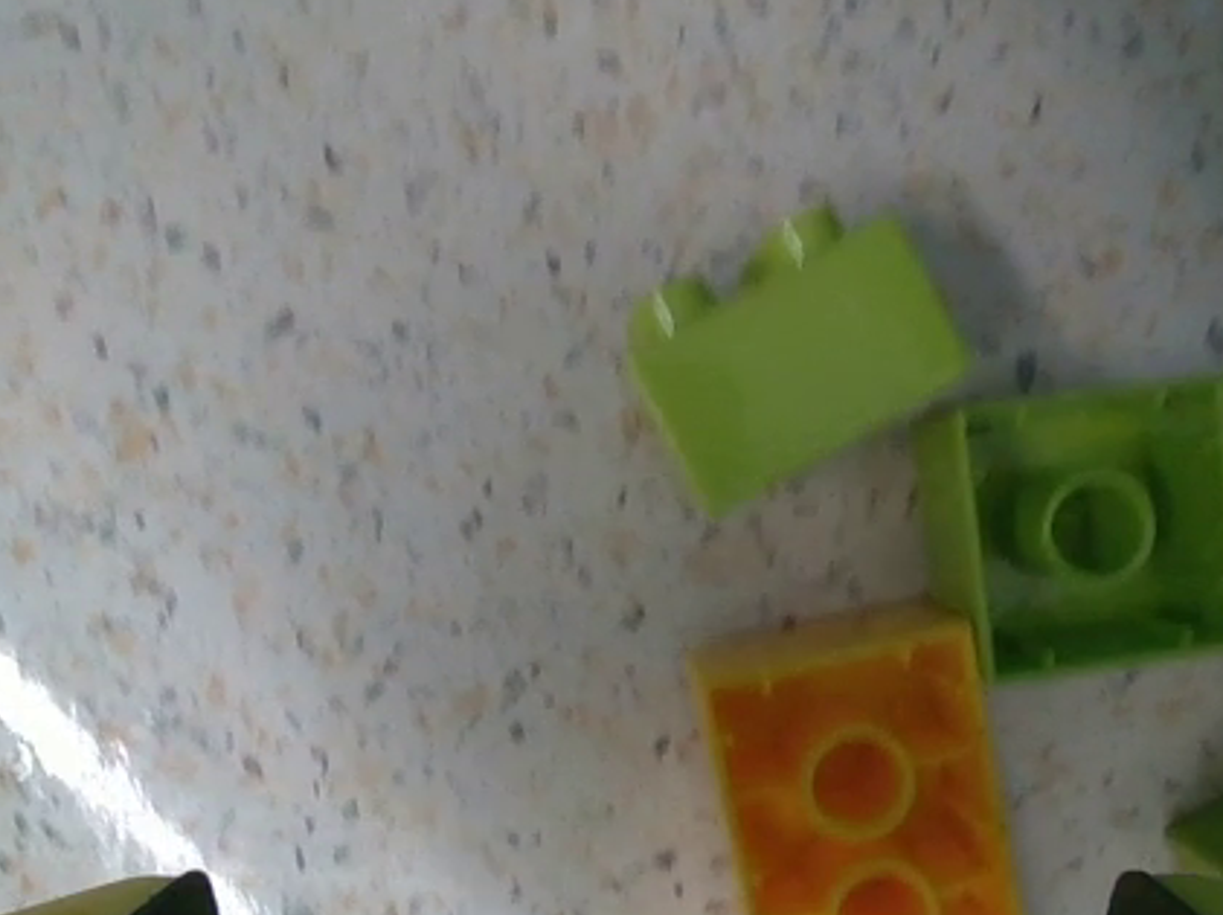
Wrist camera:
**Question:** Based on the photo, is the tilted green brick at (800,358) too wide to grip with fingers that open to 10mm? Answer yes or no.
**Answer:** yes

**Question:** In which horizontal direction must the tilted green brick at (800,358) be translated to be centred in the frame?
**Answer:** left

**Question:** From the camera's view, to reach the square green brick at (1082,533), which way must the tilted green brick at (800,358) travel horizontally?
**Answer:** right

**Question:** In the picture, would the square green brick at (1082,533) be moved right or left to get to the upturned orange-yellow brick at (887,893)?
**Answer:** left

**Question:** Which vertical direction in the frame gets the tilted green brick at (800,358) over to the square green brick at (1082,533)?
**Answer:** down

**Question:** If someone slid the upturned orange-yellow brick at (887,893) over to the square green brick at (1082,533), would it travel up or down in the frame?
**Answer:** up

